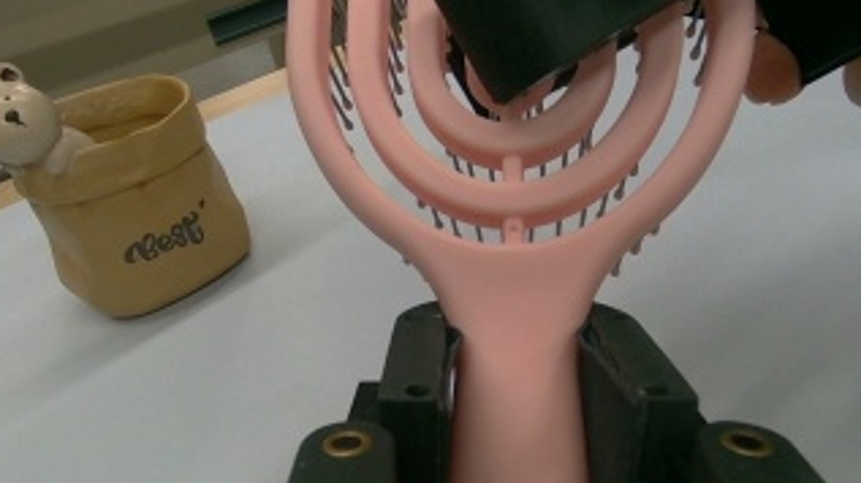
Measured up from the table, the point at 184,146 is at 64 millimeters.
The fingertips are 83 millimeters off the table.
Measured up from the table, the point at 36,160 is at 81 millimeters.
